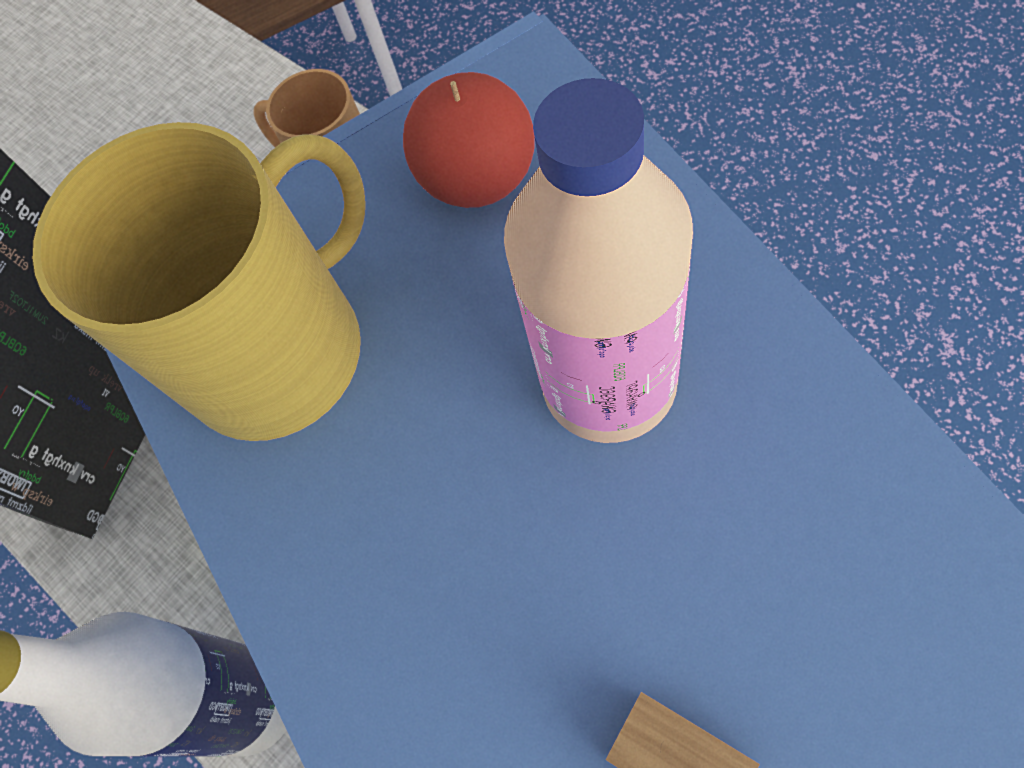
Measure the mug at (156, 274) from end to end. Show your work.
Real size ≈ 12.3 cm
Edge pixels: (33, 262), (343, 294)
Size in the image = √((343 − 33)² + (294 − 262)²) = 312 px
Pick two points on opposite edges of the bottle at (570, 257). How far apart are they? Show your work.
Real size ≈ 5.8 cm
Edge pixels: (506, 251), (688, 269)
Size in the image = √((688 − 506)² + (269 − 251)²) = 183 px
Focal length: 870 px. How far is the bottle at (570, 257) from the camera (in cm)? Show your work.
Distance = focal length × real size / size in the image = 870 × 5.8 / 183 = 27.6 cm
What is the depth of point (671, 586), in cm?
35.4
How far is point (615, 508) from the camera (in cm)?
37.0
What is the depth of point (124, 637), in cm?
46.4
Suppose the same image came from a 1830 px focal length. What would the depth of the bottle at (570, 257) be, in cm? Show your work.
Distance = focal length × real size / size in the image = 1830 × 5.8 / 183 = 58.0 cm
